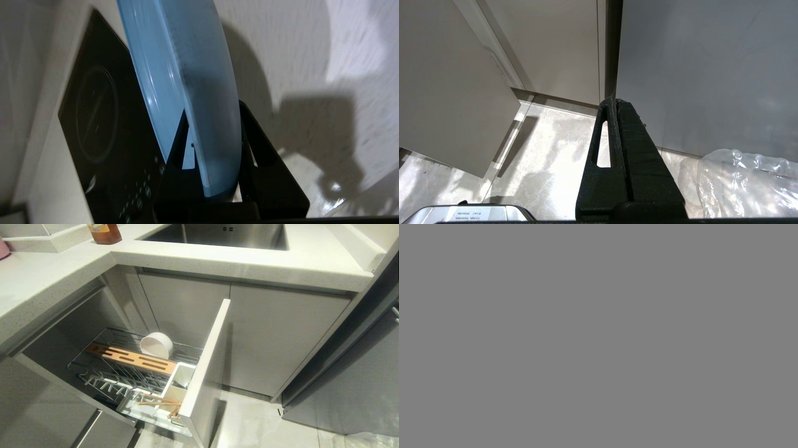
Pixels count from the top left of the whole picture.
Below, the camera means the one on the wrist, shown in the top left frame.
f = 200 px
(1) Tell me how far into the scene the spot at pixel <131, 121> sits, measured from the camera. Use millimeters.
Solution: About 377 millimeters.
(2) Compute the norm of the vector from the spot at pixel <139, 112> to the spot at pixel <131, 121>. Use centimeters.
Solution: About 2.8 centimeters.
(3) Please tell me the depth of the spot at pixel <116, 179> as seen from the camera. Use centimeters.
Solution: It's roughly 40.4 centimeters from the lens.
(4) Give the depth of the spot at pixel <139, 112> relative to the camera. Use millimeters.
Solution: About 362 millimeters.
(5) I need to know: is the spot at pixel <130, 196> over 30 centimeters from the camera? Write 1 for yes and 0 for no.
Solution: 1
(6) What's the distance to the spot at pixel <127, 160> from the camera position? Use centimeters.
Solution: It's about 37.8 centimeters away.
